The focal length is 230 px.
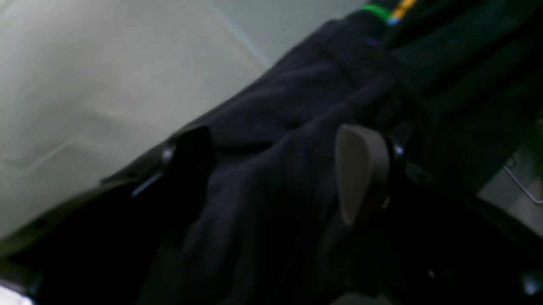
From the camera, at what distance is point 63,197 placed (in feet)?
0.617

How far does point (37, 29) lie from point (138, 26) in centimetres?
9.9

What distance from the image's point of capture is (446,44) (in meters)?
0.162

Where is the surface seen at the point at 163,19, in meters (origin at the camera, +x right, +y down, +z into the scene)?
(-0.101, -0.122, 0.205)

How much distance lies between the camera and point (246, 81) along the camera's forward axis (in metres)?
0.192

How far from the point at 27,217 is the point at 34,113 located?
0.090 metres

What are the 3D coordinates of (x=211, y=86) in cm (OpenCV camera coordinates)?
(-5.4, -5.8, 19.4)

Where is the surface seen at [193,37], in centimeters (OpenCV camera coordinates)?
(-7.3, -10.3, 20.2)

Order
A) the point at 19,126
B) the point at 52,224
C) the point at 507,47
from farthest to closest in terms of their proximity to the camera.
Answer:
the point at 19,126, the point at 507,47, the point at 52,224

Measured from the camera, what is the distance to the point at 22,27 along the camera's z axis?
0.211m

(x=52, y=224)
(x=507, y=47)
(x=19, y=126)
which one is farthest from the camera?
(x=19, y=126)

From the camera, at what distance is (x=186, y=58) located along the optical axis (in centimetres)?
20.0

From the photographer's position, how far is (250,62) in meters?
0.194

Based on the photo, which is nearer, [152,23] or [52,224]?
[52,224]

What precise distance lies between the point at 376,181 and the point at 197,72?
17.7cm

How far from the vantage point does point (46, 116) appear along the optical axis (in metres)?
0.198

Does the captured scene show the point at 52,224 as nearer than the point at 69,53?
Yes

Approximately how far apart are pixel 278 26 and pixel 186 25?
0.082 metres

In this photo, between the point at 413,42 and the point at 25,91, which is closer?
the point at 413,42

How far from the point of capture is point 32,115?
198 mm

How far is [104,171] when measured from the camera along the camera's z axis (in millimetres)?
190

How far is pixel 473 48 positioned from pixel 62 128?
1.075ft

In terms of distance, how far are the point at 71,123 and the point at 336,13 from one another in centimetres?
24.3
